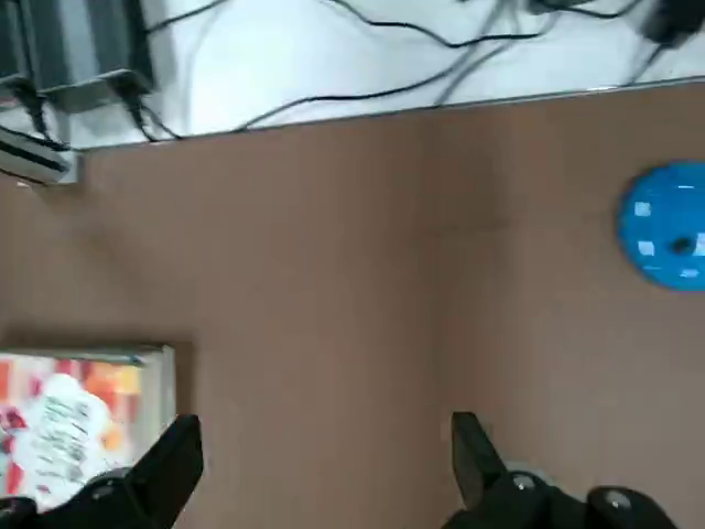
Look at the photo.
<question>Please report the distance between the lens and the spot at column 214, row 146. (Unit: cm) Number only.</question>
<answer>51.3</answer>
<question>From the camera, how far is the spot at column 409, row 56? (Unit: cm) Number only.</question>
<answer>49.8</answer>
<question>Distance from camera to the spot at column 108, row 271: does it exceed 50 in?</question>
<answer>no</answer>
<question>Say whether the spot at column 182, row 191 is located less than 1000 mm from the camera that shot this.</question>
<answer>yes</answer>
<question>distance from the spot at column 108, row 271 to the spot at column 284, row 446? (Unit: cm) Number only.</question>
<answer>29.8</answer>
